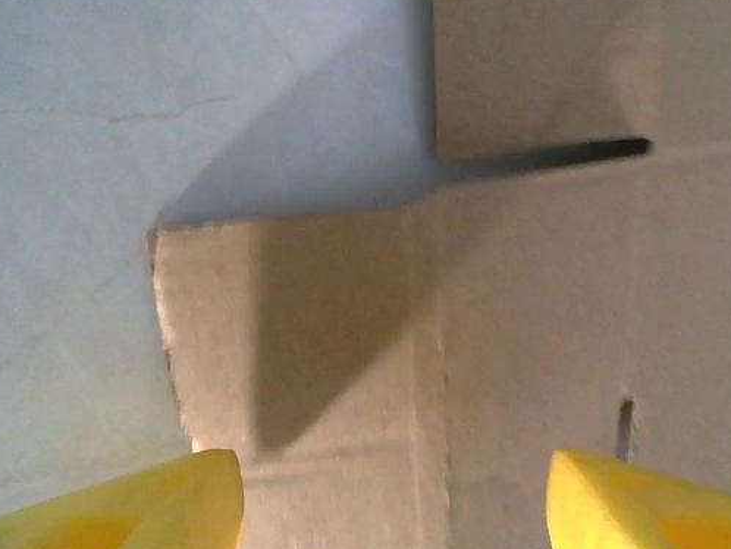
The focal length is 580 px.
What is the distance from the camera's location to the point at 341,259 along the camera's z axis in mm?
94

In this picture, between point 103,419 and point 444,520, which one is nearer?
point 103,419

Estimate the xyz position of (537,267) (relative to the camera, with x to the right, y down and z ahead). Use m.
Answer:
(0.032, -0.001, 0.105)

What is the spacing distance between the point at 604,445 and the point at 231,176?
97mm

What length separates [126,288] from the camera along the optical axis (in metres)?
0.09

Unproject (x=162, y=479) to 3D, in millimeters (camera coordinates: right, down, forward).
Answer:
(-28, 28, 80)

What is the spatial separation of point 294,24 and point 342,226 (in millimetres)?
31

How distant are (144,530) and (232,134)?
0.05 m

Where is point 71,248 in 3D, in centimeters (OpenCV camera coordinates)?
(-4.1, -0.4, 8.1)

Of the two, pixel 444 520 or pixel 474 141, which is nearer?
pixel 474 141

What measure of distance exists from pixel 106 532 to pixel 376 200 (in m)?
0.06

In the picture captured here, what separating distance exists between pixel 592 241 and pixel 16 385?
0.10 meters

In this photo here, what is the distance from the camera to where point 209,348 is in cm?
9.3

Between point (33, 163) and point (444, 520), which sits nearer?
point (33, 163)

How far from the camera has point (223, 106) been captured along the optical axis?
0.08 meters

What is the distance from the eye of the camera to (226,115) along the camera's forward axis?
0.270 feet

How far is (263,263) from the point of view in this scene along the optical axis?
0.09m

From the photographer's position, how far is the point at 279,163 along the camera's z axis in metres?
0.09

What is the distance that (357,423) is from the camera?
0.11m

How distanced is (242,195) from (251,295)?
0.052ft

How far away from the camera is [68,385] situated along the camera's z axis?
8.8cm
